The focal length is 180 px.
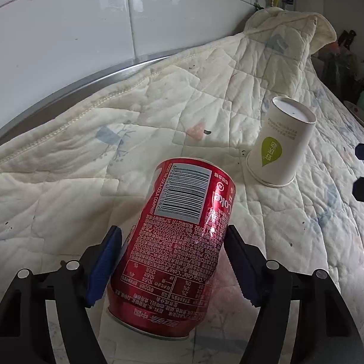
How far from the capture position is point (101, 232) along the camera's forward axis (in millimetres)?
157

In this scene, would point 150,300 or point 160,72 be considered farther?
point 160,72

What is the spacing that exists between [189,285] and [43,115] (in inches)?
5.98

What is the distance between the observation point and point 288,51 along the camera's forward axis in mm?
235

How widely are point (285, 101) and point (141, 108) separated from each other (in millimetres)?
150

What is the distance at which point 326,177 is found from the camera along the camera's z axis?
0.202 metres

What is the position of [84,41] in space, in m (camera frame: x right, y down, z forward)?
(-0.086, -0.128, 0.112)

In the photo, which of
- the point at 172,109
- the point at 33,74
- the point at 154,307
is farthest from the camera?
the point at 172,109

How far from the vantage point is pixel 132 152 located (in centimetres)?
18.2

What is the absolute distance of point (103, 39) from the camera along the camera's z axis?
12.4cm

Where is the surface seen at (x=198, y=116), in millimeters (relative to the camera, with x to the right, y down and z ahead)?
(22, -84, 227)

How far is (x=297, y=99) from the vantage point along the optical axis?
29.4cm

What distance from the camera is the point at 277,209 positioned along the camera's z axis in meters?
0.174

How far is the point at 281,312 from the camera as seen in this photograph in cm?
4.7

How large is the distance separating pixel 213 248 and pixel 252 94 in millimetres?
267

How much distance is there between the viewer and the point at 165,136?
0.678 feet

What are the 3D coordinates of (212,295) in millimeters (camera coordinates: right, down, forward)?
(25, 89, 124)

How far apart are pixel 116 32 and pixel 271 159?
20.5 cm

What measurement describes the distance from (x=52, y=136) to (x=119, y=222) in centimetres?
9.9

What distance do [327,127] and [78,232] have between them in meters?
0.458

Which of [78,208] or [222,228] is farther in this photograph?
[78,208]

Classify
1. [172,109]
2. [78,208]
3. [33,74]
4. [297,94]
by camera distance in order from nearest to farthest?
[33,74]
[78,208]
[172,109]
[297,94]

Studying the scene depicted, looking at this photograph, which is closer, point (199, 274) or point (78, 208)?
point (199, 274)
